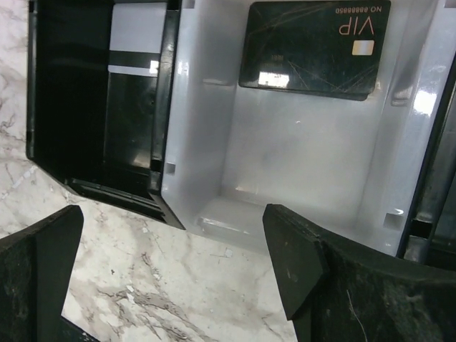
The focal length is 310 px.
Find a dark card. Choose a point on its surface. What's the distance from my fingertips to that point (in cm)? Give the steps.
Where the fingertips would meet: at (173, 210), depth ≈ 14.9 cm
Dark card: at (315, 40), depth ≈ 20.1 cm
Forward = object depth − fingertip depth = 20.1 − 14.9 = 5.2 cm
Right of the fingertips ≈ 9.0 cm
Down from the fingertips ≈ -10.4 cm
Total distance = √(forward² + right² + down²) = √(5.2² + 9.0² + (-10.4)²) = 14.7 cm
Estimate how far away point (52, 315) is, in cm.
11.4
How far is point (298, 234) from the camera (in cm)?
10.8
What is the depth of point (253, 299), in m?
0.252
